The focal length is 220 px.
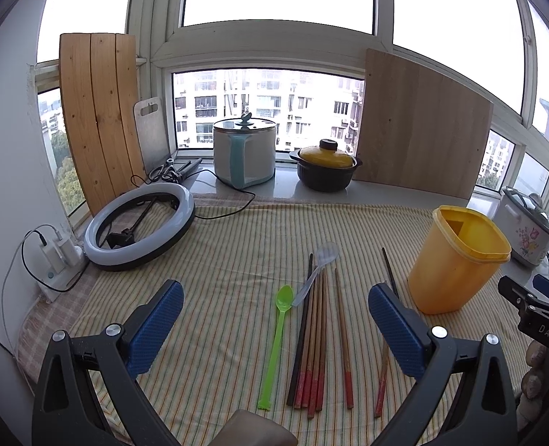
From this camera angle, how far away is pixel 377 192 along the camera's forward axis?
60.1 centimetres

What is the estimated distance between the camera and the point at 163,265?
0.326 metres

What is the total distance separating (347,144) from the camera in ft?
2.304

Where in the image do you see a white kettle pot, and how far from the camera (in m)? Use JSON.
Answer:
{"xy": [244, 155], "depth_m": 0.492}

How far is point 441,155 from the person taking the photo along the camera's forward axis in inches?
22.75

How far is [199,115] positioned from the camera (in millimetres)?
666

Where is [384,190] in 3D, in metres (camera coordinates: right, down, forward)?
(0.335, -0.099, 0.619)

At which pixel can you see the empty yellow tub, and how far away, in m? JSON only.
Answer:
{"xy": [458, 270], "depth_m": 0.204}

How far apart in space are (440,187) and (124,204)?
969 millimetres

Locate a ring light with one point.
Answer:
[140, 226]

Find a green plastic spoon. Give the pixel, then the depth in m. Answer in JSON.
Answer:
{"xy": [277, 339], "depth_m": 0.246}

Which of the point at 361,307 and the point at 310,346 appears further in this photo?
the point at 361,307

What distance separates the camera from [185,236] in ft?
1.273

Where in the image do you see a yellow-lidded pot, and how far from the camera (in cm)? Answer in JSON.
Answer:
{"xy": [325, 168], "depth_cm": 51.7}

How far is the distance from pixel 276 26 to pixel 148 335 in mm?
696

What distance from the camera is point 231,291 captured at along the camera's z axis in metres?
0.303

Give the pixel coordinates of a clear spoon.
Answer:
[318,268]

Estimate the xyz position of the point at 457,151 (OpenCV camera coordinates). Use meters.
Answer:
(0.640, -0.245, 0.560)

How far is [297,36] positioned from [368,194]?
0.492 m

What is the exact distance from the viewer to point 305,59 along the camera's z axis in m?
0.498

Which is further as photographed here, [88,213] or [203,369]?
[88,213]

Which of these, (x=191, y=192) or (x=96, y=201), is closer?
(x=96, y=201)

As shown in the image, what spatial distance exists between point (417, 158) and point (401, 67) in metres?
0.294
